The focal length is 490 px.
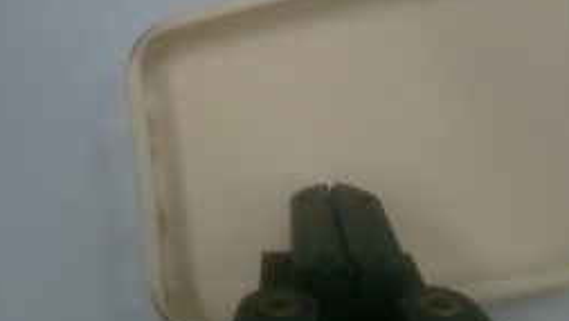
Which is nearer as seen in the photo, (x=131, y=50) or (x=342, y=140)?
(x=342, y=140)

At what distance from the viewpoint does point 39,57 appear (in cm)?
13.8

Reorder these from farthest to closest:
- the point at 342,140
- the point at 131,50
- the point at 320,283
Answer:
the point at 131,50 → the point at 342,140 → the point at 320,283

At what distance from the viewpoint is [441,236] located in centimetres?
9.0

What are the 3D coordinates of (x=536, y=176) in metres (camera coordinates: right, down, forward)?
(0.058, 0.004, 0.112)

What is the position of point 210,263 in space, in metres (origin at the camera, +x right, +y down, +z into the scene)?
(-0.017, 0.024, 0.113)

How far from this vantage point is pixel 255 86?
12.7 centimetres

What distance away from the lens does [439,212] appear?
92mm

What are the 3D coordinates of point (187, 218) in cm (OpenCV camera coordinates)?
(-2.4, 1.5, 12.1)

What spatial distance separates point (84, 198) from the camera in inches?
4.94

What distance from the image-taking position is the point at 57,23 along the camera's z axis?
140mm

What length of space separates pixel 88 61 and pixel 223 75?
3.9 cm

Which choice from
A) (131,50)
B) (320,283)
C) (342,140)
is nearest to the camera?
(320,283)

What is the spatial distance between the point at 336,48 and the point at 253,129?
0.097ft

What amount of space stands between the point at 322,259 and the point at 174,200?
0.06 metres

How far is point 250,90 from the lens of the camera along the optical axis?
12.7 cm

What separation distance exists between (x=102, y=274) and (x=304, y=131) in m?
0.06

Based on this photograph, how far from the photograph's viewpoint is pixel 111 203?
0.12 m

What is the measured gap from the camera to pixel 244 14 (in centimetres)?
13.0

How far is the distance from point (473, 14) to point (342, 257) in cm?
7.9

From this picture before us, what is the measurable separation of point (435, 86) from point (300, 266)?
6.6 cm

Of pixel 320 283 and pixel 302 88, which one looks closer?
pixel 320 283

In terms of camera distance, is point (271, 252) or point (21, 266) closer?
point (271, 252)
